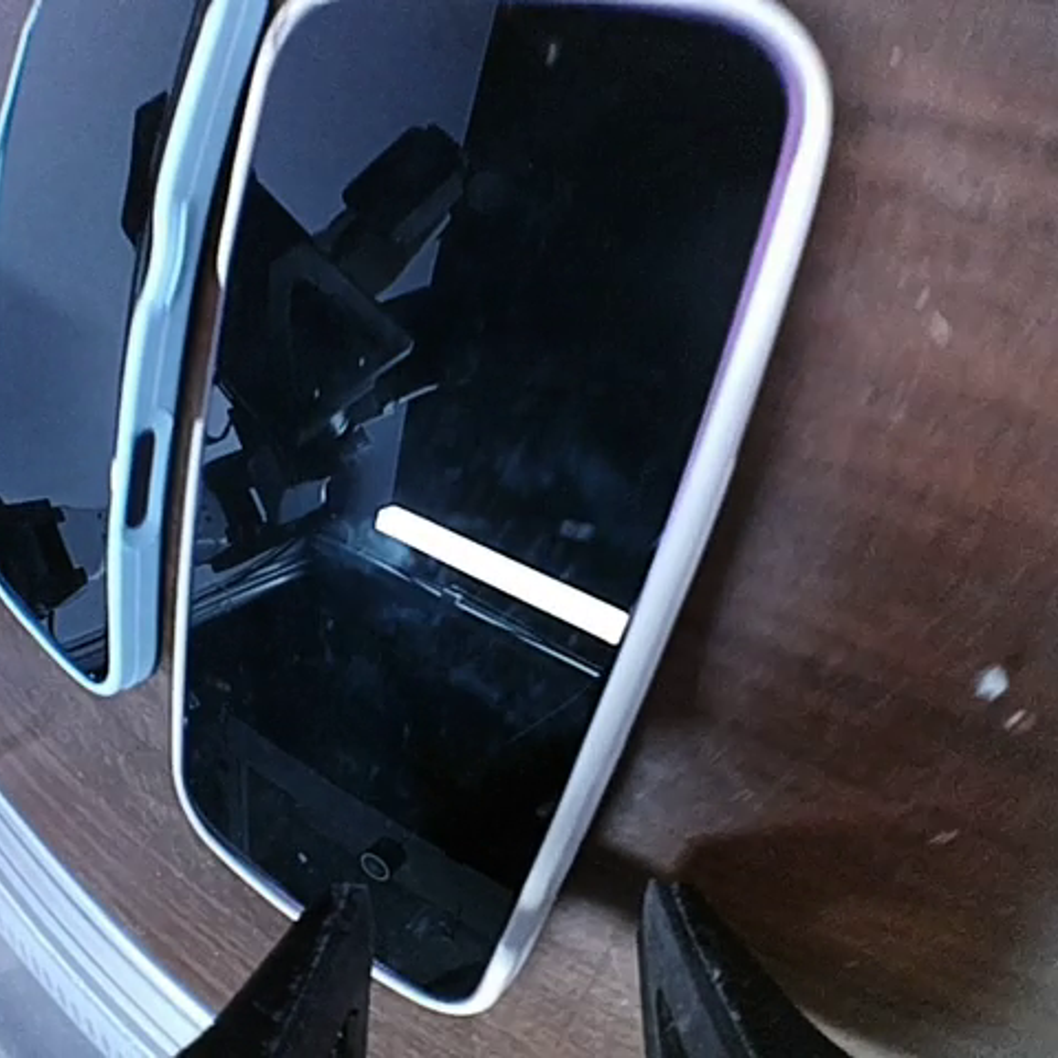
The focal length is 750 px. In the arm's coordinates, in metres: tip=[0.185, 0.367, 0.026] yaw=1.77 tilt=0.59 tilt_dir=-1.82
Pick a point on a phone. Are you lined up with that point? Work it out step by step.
Phone: pixel (516, 225)
Where the gripper would land: (529, 896)
Error right in the picture ≈ 0.001 m
Error up in the picture ≈ 0.090 m
Picture right, in the arm's axes = (cos(yaw), sin(yaw)) = (cos(1.77), sin(1.77)) = (-0.198, 0.980)
Picture up, in the arm's axes = (-sin(yaw), cos(yaw)) = (-0.980, -0.198)
Move = error right · picture right + error up · picture up = 0.001 · (-0.198, 0.980) + 0.090 · (-0.980, -0.198) = (-0.088, -0.017) m
New position = tip + move = (0.185, 0.367) + (-0.088, -0.017) = (0.097, 0.350) m
Length of the move = √((-0.088)² + (-0.017)²) = 0.090 m
Lined up (within 0.02 m)? 0.090 ≥ 0.02, so no
